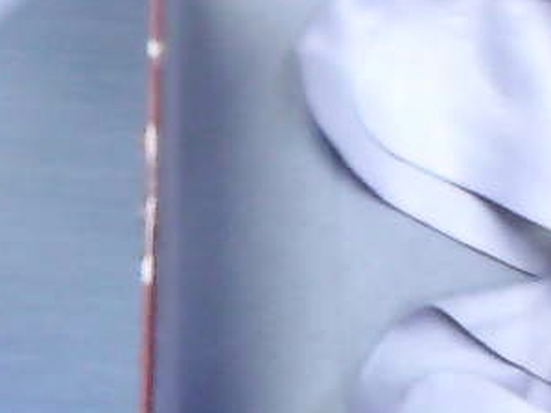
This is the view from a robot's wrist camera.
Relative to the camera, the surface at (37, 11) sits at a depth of 10.2 inches.
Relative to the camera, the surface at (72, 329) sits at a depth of 8.9 inches.
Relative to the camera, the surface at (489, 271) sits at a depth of 6.1 inches.
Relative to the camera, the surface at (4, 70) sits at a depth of 10.2 inches.
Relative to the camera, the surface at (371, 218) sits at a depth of 6.5 inches.
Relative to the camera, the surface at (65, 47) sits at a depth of 9.9 inches.
